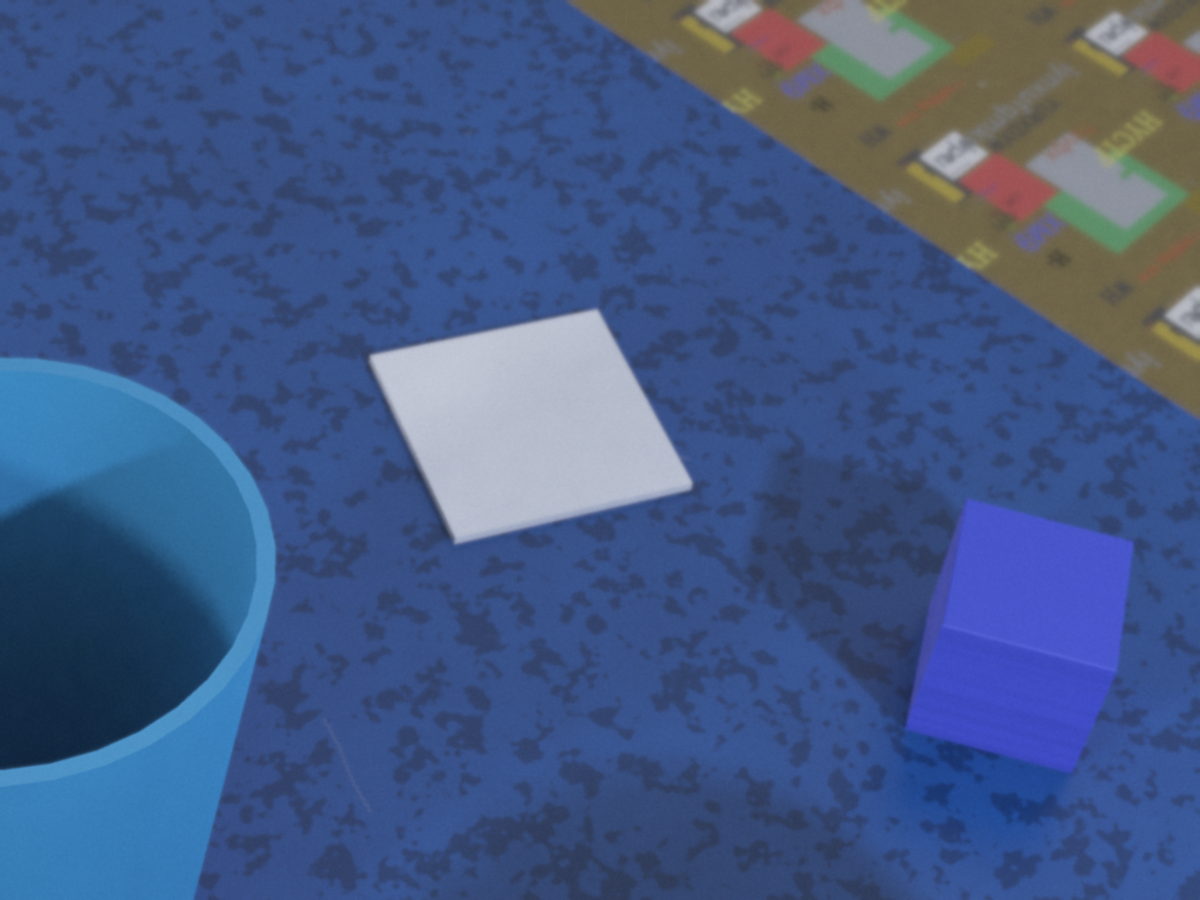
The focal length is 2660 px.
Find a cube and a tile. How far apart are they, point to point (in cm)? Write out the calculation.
Cube: at (1021, 636), depth: about 52.8 cm
Tile: at (528, 425), depth: about 59.6 cm
Offset in the image plane: about 10.9 cm
Depth offset = 59.6 - 52.8 = 6.8 cm
Total distance = sqrt(offset in the image plane^2 + depth offset^2) = sqrt(10.9^2 + 6.8^2) = 12.8 cm
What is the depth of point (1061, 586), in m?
0.539
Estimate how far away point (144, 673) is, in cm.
48.7
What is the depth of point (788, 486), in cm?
59.6
